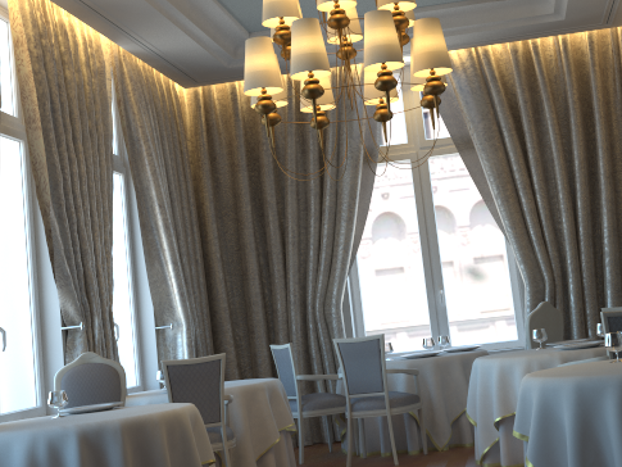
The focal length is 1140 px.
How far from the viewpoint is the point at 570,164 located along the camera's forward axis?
12.3 m

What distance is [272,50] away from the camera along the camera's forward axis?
7.38 metres

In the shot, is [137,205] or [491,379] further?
[137,205]

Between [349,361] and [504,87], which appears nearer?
[349,361]

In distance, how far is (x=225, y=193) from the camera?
1296 cm

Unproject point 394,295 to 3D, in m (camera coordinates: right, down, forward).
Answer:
(1.40, 1.04, 19.23)

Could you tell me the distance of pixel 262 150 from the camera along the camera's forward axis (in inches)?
500

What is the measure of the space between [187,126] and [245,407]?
15.5 ft

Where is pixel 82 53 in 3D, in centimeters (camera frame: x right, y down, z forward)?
(-203, -160, 1005)

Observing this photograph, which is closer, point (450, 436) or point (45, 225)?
point (45, 225)

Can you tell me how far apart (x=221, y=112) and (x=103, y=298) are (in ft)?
13.3

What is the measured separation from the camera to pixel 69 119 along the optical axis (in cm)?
952

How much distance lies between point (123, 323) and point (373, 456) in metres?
2.89

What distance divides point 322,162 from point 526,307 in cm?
277

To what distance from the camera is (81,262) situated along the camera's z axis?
9322mm

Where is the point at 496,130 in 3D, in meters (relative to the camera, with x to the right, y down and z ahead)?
(2.01, -1.12, 12.22)

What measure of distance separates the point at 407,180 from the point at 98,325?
10614 millimetres

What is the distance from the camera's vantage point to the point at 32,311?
922 cm

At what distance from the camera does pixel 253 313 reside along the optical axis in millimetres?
12510

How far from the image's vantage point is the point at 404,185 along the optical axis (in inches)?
761

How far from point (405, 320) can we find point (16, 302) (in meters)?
10.6

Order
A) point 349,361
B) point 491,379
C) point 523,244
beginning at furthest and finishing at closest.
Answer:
point 523,244 > point 349,361 > point 491,379

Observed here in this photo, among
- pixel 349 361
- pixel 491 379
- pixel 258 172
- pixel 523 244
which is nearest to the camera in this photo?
pixel 491 379
